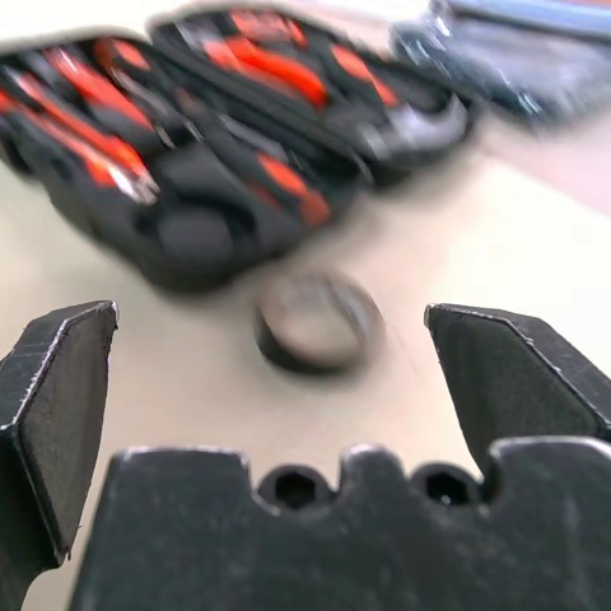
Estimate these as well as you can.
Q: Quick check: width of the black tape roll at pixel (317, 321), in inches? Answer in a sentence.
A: Edge to edge, the black tape roll at pixel (317, 321) spans 2 inches.
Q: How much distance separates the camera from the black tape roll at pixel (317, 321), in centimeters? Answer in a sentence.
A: Measured from the camera, the black tape roll at pixel (317, 321) is 21 centimeters away.
